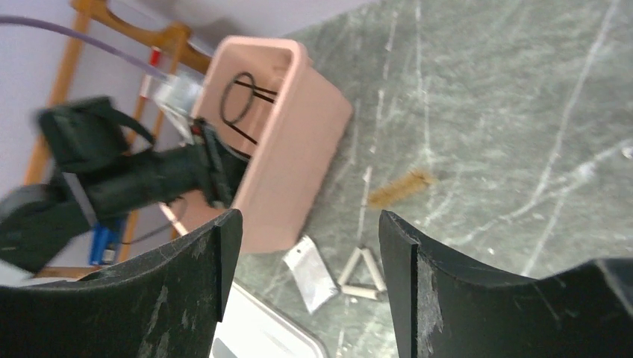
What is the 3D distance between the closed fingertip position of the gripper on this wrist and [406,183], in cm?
25.2

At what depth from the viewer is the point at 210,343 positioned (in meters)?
0.11

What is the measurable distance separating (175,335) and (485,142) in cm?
35.3

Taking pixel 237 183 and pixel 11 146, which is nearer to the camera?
pixel 237 183

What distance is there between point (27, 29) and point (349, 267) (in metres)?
0.68

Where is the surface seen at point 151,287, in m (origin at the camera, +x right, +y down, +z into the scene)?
(-0.039, 0.025, 0.073)

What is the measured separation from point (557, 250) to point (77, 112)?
0.46 meters

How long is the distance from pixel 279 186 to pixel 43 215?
0.24m

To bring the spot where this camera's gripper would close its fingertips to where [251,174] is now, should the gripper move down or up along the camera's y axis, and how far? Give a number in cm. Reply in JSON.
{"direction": "up", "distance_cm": 2.3}

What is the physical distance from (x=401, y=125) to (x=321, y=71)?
20.2 cm

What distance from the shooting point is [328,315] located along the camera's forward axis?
0.43 meters

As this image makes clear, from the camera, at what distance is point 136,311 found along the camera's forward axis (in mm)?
66

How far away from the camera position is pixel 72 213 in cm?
30.5

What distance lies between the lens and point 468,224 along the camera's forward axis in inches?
13.51

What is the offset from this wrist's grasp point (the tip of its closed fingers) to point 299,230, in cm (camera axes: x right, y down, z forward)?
(-2.8, 6.2, 34.2)

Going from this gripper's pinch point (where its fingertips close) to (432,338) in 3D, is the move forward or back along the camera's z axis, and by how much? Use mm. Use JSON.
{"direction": "back", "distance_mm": 71}

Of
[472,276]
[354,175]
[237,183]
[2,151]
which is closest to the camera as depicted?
[472,276]

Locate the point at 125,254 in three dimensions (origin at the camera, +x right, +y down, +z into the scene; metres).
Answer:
(-0.340, 0.133, 0.554)

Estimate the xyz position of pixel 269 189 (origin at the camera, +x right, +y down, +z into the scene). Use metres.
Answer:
(-0.067, 0.015, 0.407)

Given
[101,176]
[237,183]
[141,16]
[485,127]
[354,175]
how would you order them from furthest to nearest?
[141,16]
[354,175]
[237,183]
[485,127]
[101,176]

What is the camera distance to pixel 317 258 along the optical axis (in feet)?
1.52

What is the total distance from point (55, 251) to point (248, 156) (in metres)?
0.22

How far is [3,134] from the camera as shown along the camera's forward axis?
0.55m

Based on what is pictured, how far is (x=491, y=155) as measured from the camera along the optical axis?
0.34 metres

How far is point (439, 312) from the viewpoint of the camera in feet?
0.24

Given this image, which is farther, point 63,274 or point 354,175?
point 63,274

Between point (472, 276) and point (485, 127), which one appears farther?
point (485, 127)
